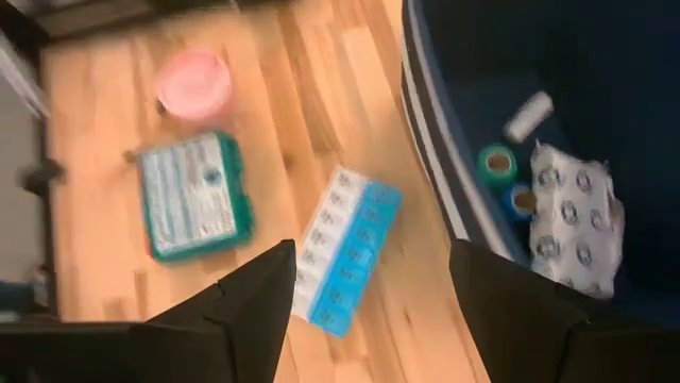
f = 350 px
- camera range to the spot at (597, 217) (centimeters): 39.1
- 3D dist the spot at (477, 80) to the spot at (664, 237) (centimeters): 28.8
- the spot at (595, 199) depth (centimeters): 39.3
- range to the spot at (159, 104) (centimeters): 50.8
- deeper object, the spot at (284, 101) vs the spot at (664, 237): spot at (284, 101)
